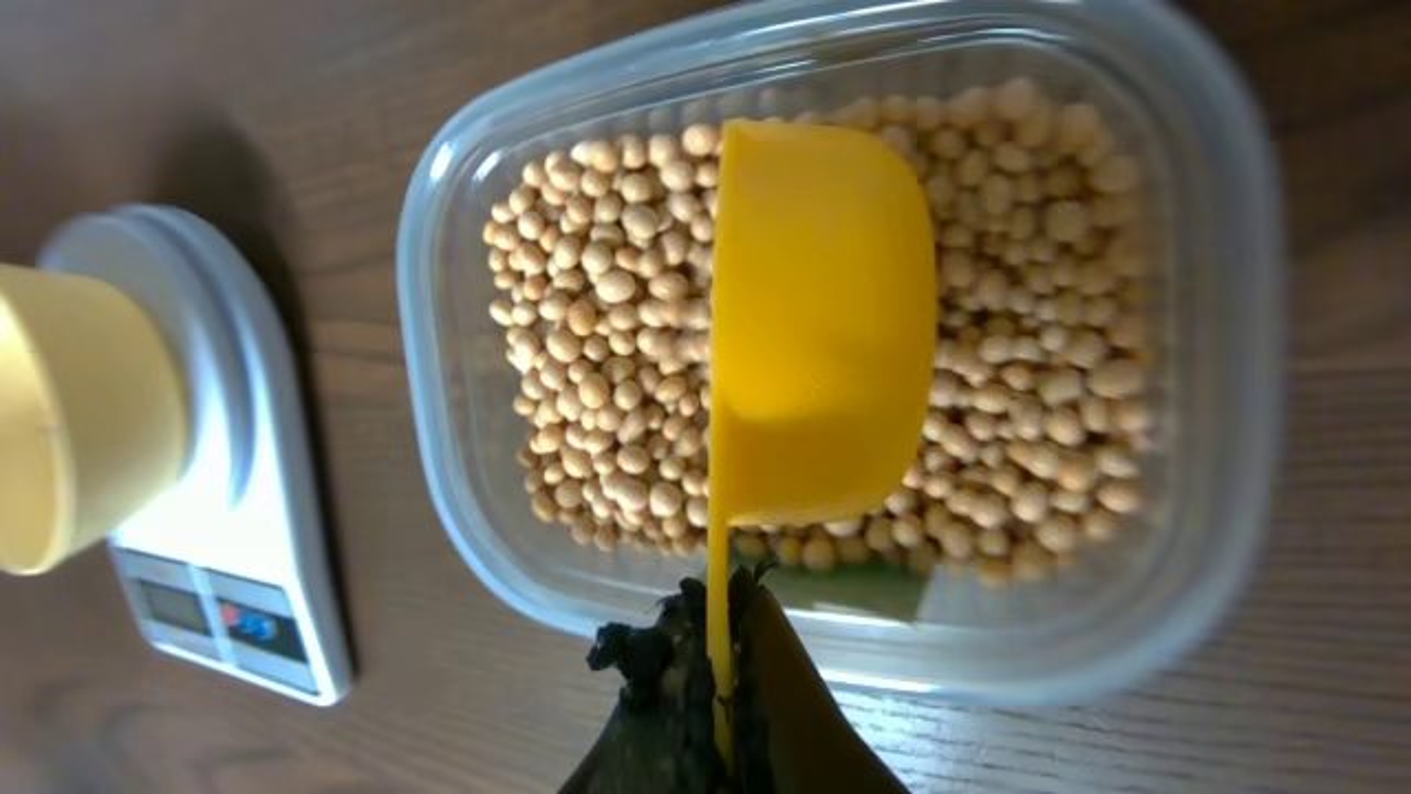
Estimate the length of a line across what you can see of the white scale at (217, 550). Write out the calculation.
Real size ≈ 21.9 cm
Edge pixels: (140, 205), (256, 683)
Size in pixels = sqrt((256 - 140)^2 + (683 - 205)^2) = 492 px
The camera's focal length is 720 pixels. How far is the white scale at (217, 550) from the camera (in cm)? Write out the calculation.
Distance = focal length * real size / size in pixels = 720 * 21.9 / 492 = 32.0 cm
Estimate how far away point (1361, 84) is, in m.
0.136
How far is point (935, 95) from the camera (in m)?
0.126
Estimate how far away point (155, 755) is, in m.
0.434
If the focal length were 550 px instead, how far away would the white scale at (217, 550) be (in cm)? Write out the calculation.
Distance = focal length * real size / size in pixels = 550 * 21.9 / 492 = 24.5 cm
